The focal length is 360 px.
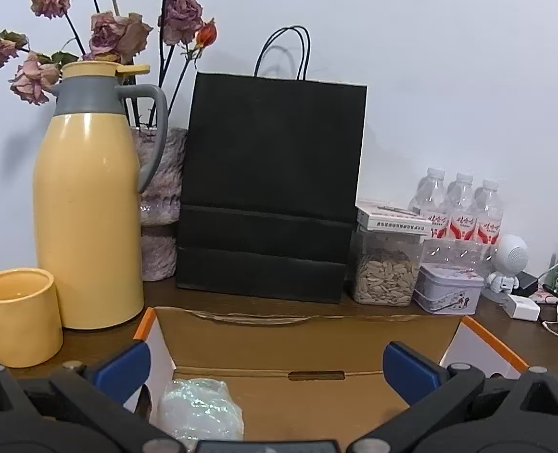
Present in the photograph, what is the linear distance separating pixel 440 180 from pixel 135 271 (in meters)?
0.516

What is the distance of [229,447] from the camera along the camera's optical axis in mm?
57

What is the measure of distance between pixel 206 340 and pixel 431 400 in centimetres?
27.1

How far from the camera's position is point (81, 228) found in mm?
348

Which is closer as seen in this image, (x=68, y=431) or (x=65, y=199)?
(x=68, y=431)

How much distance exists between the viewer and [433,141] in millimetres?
607

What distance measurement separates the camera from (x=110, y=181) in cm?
36.1

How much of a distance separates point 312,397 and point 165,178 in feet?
1.189

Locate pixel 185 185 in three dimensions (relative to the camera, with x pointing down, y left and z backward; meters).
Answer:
(-0.061, 0.136, -0.510)

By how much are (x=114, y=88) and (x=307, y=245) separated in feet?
1.107

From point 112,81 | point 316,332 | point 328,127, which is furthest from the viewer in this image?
point 328,127

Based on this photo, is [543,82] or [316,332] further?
[543,82]

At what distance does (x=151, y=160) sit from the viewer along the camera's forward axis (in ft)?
1.235

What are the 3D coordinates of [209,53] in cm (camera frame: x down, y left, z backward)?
(-30.8, 11.9, -56.9)

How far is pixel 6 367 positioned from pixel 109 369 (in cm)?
29.4

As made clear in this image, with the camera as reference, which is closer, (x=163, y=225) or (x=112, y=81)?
(x=112, y=81)

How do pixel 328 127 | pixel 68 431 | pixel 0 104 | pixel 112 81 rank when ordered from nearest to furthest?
pixel 68 431 < pixel 112 81 < pixel 328 127 < pixel 0 104

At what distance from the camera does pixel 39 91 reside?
1.196 feet

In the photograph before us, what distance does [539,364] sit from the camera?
37.1 centimetres

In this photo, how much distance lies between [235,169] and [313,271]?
0.619ft

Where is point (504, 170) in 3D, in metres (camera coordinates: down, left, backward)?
(-0.123, -0.458, -0.617)

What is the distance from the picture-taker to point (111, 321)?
1.245 ft

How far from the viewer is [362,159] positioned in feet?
2.015
